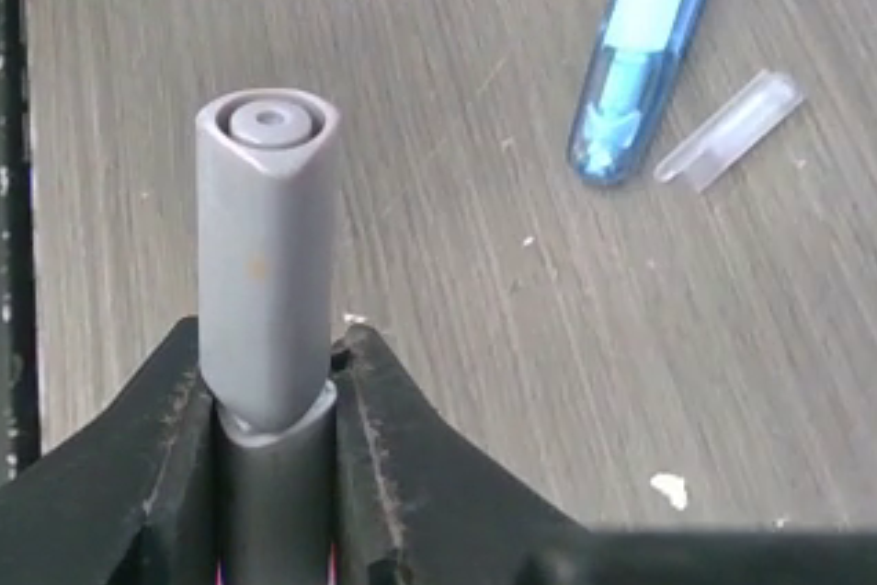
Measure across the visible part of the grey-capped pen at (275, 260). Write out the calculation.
Real size ≈ 1.2 cm
Endpoints: (197, 260), (332, 260)
Size in pixels = 332 − 197 = 135 px
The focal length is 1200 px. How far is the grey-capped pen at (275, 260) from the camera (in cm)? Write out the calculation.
Distance from the camera = focal length × real size / size in pixels = 1200 × 1.2 / 135 = 10.7 cm
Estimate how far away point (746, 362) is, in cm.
31.1
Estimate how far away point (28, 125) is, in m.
0.469
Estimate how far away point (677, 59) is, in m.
0.350
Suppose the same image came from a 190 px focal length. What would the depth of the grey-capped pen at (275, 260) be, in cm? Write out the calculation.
Distance from the camera = focal length × real size / size in pixels = 190 × 1.2 / 135 = 1.7 cm
